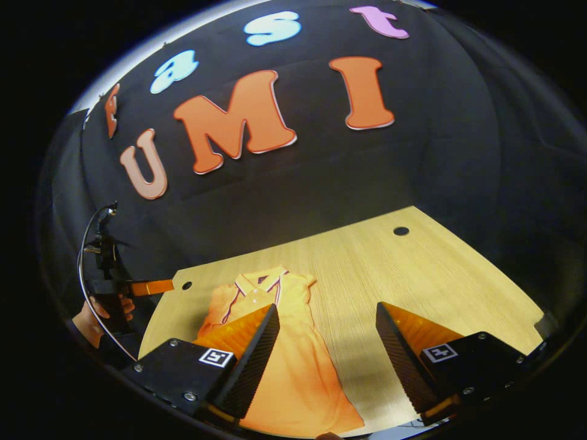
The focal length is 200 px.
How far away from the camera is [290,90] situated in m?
0.46

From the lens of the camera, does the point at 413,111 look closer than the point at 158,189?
Yes

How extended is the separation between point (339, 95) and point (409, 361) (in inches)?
25.28

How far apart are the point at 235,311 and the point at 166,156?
2.082 ft

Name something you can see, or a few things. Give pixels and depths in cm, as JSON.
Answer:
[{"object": "table", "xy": [417, 275], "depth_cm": 38.6}]

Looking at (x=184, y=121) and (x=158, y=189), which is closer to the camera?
(x=184, y=121)

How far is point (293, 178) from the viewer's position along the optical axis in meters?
0.62

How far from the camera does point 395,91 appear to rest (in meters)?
0.42

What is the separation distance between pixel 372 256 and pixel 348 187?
0.895 ft

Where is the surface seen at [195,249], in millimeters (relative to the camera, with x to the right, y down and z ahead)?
(-441, 144, 785)

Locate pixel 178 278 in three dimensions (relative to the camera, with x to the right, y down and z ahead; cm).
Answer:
(-54.9, 30.2, 76.8)

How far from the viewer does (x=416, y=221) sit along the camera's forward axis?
0.58 m

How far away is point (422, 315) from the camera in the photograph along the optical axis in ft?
0.92

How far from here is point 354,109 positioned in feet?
1.57

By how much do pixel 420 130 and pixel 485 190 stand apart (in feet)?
1.41

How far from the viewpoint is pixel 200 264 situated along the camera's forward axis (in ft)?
2.69

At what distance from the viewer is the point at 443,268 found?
36.2cm

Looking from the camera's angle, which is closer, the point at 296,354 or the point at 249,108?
the point at 296,354
